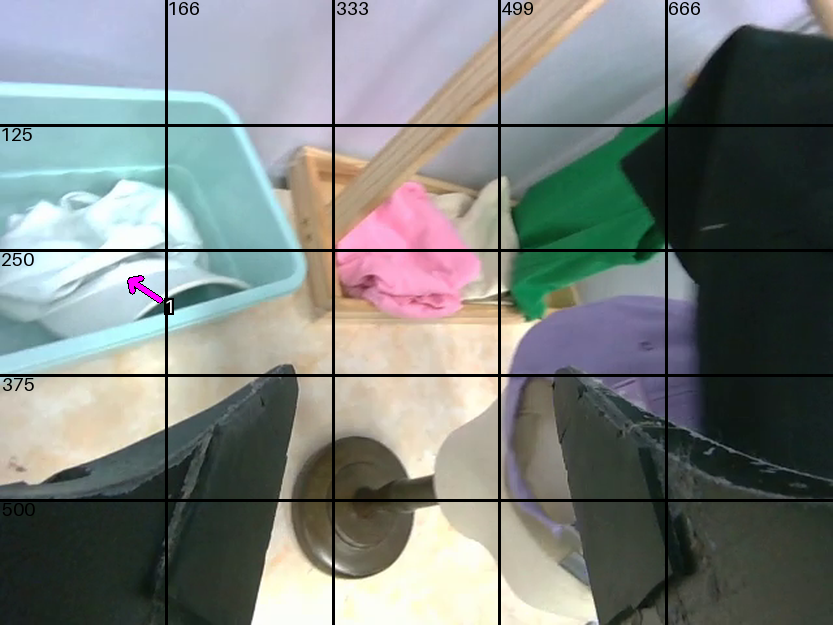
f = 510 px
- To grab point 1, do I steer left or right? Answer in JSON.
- {"value": "left"}
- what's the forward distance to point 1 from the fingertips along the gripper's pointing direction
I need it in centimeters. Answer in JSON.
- {"value_cm": 22.9}
